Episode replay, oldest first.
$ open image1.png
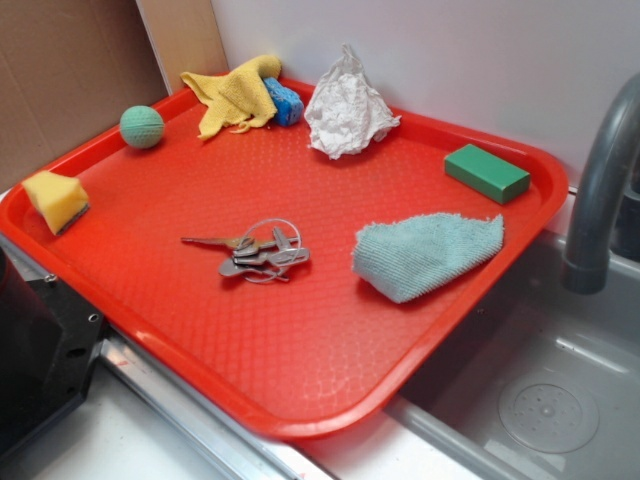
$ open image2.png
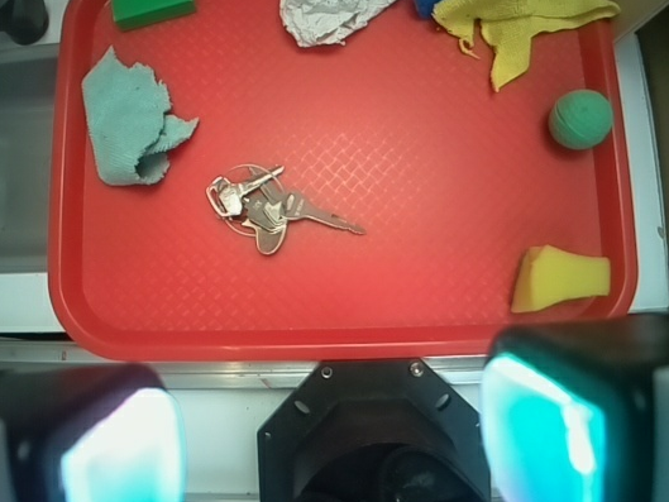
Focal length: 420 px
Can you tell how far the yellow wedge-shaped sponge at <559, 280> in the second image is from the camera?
The distance between the lens and the yellow wedge-shaped sponge at <559, 280> in the second image is 11.2 inches.
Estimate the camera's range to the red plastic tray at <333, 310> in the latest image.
The scene depth at the red plastic tray at <333, 310> in the latest image is 11.8 inches.
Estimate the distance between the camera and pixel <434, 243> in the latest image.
In camera coordinates, pixel <434, 243> in the latest image has a depth of 11.8 inches.
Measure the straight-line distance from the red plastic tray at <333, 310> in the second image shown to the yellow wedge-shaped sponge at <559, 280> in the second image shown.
The distance separating the red plastic tray at <333, 310> in the second image shown and the yellow wedge-shaped sponge at <559, 280> in the second image shown is roughly 6.3 inches.
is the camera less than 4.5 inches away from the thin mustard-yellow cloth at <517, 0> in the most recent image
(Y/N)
N
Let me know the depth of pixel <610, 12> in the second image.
The distance from the camera to pixel <610, 12> in the second image is 11.2 inches.
